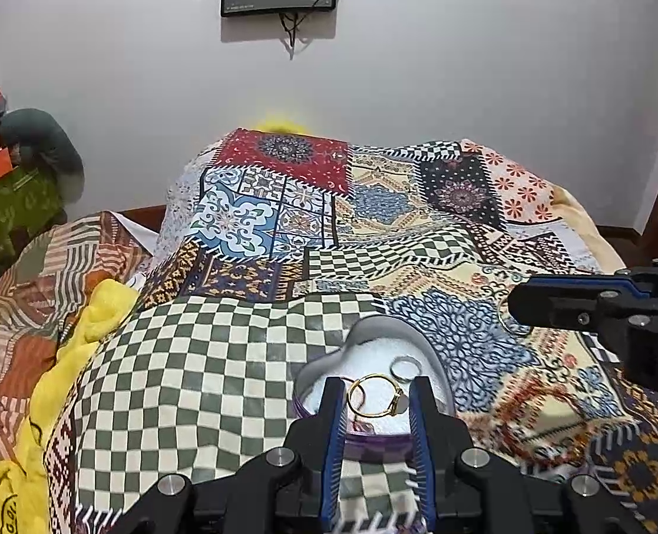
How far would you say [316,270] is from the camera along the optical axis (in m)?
0.406

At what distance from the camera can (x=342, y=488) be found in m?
0.184

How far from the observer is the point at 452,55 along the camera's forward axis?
46.32 inches

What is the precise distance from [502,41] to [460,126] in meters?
0.426

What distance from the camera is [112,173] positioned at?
4.357ft

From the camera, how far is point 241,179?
53.3cm

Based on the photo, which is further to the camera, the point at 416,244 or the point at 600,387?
the point at 416,244

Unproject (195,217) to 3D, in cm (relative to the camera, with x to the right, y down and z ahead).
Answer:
(-17.1, -6.5, 43.8)

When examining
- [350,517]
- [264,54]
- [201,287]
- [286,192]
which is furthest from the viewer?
[264,54]

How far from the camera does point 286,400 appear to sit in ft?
0.766

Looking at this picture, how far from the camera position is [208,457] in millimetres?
184

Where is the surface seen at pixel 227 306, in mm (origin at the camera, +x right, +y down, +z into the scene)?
(-85, 31, 292)

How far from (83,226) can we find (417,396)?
39.12 inches

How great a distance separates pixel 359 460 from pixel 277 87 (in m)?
1.321

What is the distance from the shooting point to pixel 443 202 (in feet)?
2.124

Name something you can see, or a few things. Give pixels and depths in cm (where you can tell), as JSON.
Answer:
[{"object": "red-and-gold beaded bangle", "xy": [532, 419]}, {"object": "thin gold hoop earring", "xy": [373, 397]}, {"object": "patchwork bedspread", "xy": [202, 378], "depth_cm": 23.2}, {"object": "silver ring", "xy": [404, 369]}]

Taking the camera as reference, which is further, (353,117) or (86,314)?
(353,117)

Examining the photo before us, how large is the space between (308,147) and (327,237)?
276 mm
